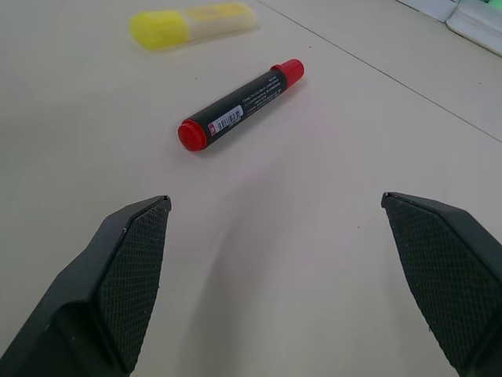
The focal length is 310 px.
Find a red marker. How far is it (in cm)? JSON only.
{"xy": [206, 126], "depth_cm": 16.8}
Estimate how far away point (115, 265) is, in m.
0.063
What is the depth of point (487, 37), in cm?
44.4
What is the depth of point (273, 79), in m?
0.211
